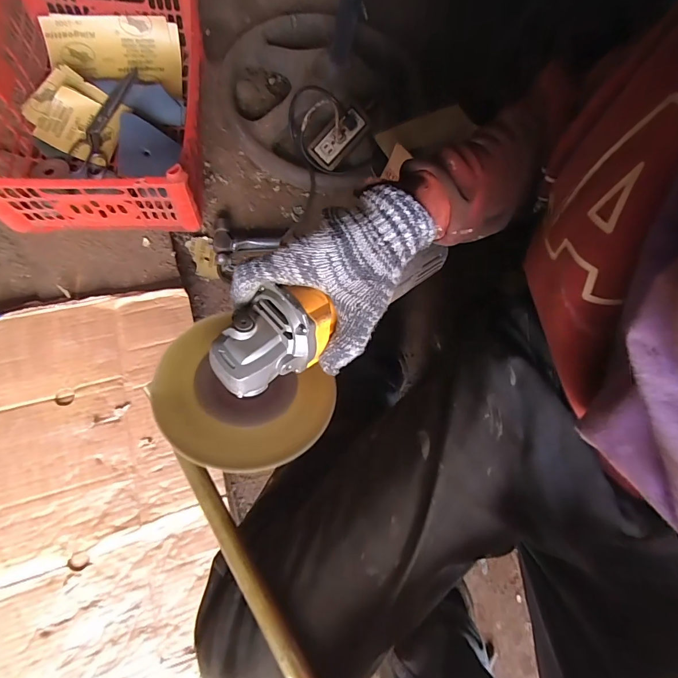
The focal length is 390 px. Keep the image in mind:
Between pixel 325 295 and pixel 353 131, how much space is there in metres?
0.551

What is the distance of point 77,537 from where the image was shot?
20.79 inches

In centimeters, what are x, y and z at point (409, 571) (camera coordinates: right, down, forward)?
(5.0, 16.6, 30.3)

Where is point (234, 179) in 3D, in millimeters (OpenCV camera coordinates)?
(-208, -317, 723)

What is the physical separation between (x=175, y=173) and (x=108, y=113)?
10.55 inches

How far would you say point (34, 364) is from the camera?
557mm

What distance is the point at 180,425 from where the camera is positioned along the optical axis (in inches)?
11.96

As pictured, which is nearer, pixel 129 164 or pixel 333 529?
pixel 333 529

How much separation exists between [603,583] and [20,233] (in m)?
0.859

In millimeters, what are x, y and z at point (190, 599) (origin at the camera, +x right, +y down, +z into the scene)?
(-200, 342, 544)

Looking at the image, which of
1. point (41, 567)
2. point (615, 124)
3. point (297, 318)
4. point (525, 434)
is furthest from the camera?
point (41, 567)

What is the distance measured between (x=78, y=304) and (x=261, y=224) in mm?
339

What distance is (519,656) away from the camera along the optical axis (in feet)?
2.167

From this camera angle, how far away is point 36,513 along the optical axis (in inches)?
20.51

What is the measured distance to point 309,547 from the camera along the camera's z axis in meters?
0.303

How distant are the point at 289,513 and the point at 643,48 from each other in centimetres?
38.0

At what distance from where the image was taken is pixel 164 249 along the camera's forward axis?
25.13 inches

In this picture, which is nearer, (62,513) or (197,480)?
(197,480)

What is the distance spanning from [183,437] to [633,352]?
11.09 inches

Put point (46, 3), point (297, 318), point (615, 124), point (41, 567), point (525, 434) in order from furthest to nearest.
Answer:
point (46, 3)
point (41, 567)
point (525, 434)
point (297, 318)
point (615, 124)

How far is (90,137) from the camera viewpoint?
62.0 cm

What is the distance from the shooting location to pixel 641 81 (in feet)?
0.633

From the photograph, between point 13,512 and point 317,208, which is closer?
point 13,512
